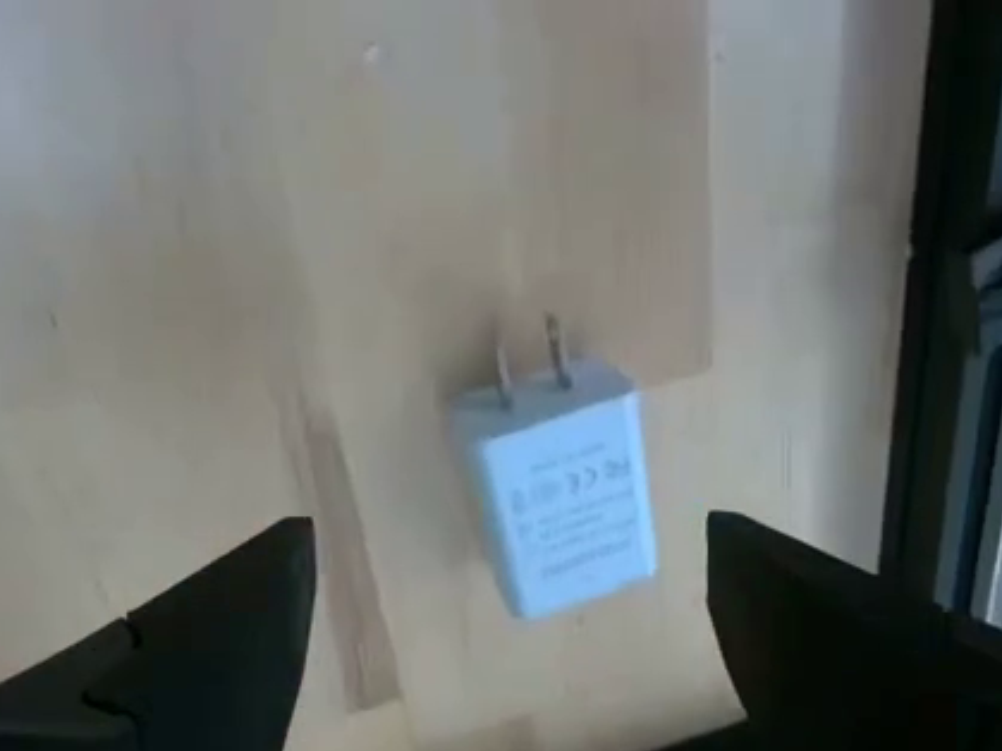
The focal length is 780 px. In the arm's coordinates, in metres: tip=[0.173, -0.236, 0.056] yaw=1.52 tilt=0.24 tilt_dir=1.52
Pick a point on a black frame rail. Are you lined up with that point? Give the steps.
Black frame rail: pixel (957, 312)
Going straight down, the gripper lands at: (428, 403)
Error right in the picture ≈ 0.116 m
Error up in the picture ≈ 0.019 m
Picture right, in the arm's axes = (cos(yaw), sin(yaw)) = (cos(1.52), sin(1.52)) = (0.051, 0.999)
Picture up, in the arm's axes = (-sin(yaw), cos(yaw)) = (-0.999, 0.051)
Move = error right * picture right + error up * picture up = 0.116 * (0.051, 0.999) + 0.019 * (-0.999, 0.051) = (-0.013, 0.117) m
New position = tip + move = (0.173, -0.236) + (-0.013, 0.117) = (0.160, -0.119) m
Distance to move = sqrt((-0.013)^2 + 0.117^2) = 0.118 m
Lined up (within 0.02 m)? 0.118 >= 0.02, so no
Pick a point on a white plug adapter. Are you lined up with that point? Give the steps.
White plug adapter: pixel (558, 501)
Going straight down, the gripper lands at: (428, 403)
Error right in the picture ≈ 0.022 m
Error up in the picture ≈ -0.016 m
Picture right, in the arm's axes = (cos(yaw), sin(yaw)) = (cos(1.52), sin(1.52)) = (0.051, 0.999)
Picture up, in the arm's axes = (-sin(yaw), cos(yaw)) = (-0.999, 0.051)
Move = error right * picture right + error up * picture up = 0.022 * (0.051, 0.999) + (-0.016) * (-0.999, 0.051) = (0.017, 0.021) m
New position = tip + move = (0.173, -0.236) + (0.017, 0.021) = (0.190, -0.215) m
Distance to move = sqrt(0.017^2 + 0.021^2) = 0.027 m
Lined up (within 0.02 m)? 0.027 >= 0.02, so no
